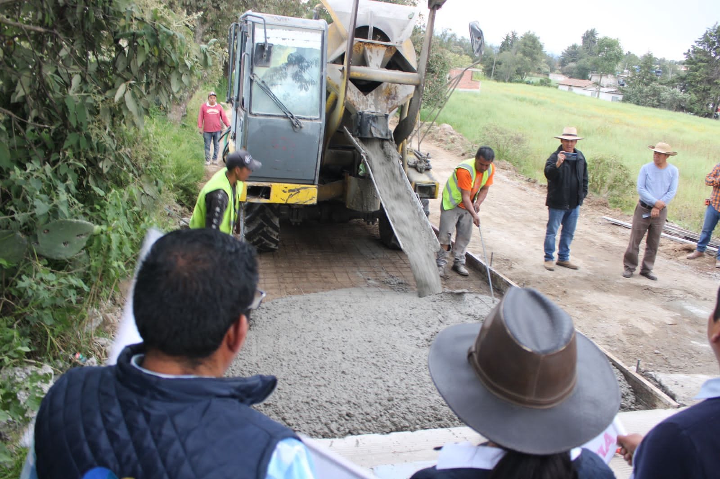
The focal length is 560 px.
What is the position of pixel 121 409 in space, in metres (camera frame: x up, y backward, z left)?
(-0.33, -1.10, 0.47)

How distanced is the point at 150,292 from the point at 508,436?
0.81 m

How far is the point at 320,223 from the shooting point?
26.4 ft

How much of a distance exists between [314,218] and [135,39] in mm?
4077

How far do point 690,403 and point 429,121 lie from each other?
1801 centimetres

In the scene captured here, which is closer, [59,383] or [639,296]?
[59,383]

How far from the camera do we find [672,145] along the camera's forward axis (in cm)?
2206

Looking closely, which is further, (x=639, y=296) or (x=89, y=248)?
(x=639, y=296)

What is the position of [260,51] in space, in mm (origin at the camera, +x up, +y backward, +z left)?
(1948, -5770, 1029)

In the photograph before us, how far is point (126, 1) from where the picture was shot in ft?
10.5

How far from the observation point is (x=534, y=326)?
125 cm

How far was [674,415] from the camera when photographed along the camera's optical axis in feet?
4.33

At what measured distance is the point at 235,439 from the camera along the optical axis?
3.46ft

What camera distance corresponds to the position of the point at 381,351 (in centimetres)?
413

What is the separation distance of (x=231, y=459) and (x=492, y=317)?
2.13 feet

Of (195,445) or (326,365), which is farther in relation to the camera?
(326,365)

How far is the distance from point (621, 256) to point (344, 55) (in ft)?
16.4

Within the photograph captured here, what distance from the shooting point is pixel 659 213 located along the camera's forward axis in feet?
22.3

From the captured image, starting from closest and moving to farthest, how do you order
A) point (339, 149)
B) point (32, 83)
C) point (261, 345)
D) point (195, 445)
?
point (195, 445), point (32, 83), point (261, 345), point (339, 149)

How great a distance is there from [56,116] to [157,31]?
928 millimetres

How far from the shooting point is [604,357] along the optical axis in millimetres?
1460

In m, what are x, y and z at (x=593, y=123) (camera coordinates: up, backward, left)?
(5.60, -27.02, -11.30)

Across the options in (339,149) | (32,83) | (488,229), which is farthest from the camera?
(488,229)
